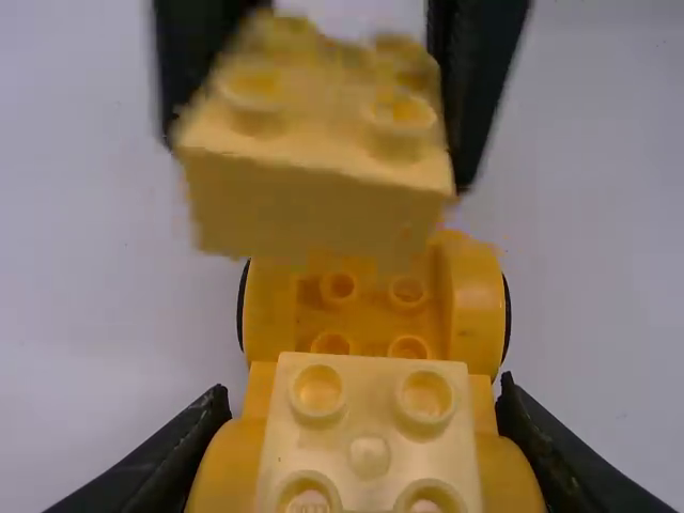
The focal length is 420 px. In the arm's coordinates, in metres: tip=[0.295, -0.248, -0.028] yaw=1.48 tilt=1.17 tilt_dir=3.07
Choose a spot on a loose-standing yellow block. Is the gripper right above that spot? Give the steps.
Loose-standing yellow block: at (311, 204)
Where the gripper would land: (353, 411)
Offset right in the image ~ -0.003 m
Offset up in the image ~ 0.006 m
Image right, in the arm's axes = (cos(yaw), sin(yaw)) = (cos(1.48), sin(1.48)) = (0.091, 0.996)
Image up, in the arm's axes = (-sin(yaw), cos(yaw)) = (-0.996, 0.091)
Move = offset right * image right + offset up * image up = -0.003 * (0.091, 0.996) + 0.006 * (-0.996, 0.091) = (-0.006, -0.002) m
Target = tip + move = (0.295, -0.248) + (-0.006, -0.002) = (0.289, -0.250) m
Distance to move = sqrt((-0.006)**2 + (-0.002)**2) = 0.006 m
Lined up (within 0.02 m)? 0.006 < 0.02, so yes
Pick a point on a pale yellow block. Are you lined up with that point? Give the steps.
Pale yellow block: at (369, 456)
Where the gripper would land: (353, 411)
Offset right in the image ~ 0.004 m
Offset up in the image ~ -0.018 m
Image right, in the arm's axes = (cos(yaw), sin(yaw)) = (cos(1.48), sin(1.48)) = (0.091, 0.996)
Image up, in the arm's axes = (-sin(yaw), cos(yaw)) = (-0.996, 0.091)
Move = offset right * image right + offset up * image up = 0.004 * (0.091, 0.996) + (-0.018) * (-0.996, 0.091) = (0.018, 0.002) m
Target = tip + move = (0.295, -0.248) + (0.018, 0.002) = (0.313, -0.246) m
Distance to move = sqrt(0.018**2 + 0.002**2) = 0.018 m
Lined up (within 0.02 m)? 0.018 < 0.02, so yes
